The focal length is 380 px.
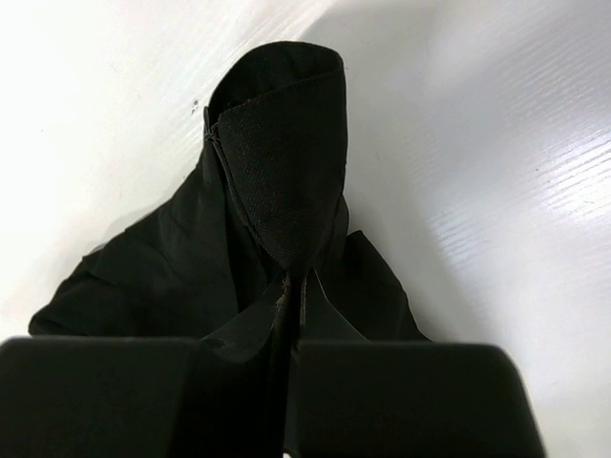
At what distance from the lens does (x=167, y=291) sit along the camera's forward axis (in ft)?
0.975

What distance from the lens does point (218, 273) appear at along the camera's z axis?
268mm

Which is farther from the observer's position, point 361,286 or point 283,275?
point 361,286

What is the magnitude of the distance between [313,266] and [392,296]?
4.98 inches

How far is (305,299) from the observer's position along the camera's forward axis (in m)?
0.106

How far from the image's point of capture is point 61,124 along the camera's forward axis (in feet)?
0.982

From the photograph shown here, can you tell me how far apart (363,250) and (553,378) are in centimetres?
16.9

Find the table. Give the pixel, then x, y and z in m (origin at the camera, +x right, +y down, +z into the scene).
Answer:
[496, 191], at (0.109, -0.021, 0.223)

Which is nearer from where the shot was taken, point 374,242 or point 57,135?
point 374,242

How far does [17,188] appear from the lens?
350 mm

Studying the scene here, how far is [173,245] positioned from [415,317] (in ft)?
0.623

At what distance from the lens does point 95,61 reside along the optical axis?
0.264 m

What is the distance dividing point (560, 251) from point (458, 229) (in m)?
0.061

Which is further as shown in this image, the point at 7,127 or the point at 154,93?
the point at 7,127

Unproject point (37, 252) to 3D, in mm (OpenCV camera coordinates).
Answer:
(-288, 27, 386)

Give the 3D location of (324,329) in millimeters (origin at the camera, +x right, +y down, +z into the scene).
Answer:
(2, 23, 85)

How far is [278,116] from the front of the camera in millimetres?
138

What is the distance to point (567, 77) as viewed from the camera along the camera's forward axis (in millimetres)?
188
